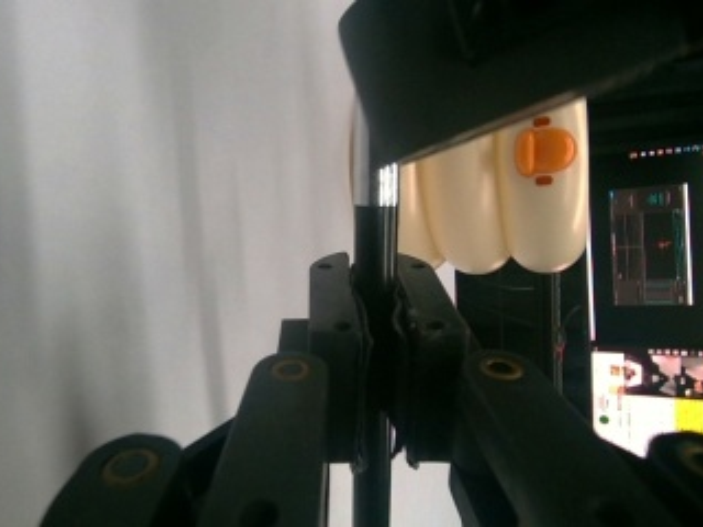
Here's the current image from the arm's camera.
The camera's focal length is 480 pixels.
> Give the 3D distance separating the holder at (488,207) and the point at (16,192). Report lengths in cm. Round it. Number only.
17
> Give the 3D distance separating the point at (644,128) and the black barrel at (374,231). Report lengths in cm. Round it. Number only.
222
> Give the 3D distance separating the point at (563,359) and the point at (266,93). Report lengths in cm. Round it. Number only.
173
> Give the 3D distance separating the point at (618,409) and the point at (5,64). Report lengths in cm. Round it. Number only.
188
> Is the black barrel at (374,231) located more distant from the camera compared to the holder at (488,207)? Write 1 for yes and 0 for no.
0
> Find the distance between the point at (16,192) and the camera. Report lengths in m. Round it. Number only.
0.08
